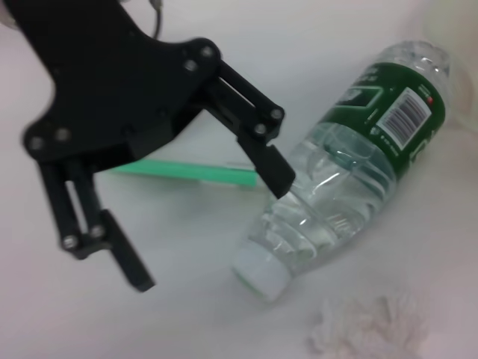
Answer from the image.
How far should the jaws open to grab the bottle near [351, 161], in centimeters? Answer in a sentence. Side to side, the width of the bottle near [351, 161] is about 5.7 cm.
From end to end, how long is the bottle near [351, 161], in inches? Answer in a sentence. The longest measurement of the bottle near [351, 161] is around 6.8 in.
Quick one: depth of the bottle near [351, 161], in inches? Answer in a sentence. The estimated depth of the bottle near [351, 161] from the camera is 9.6 in.
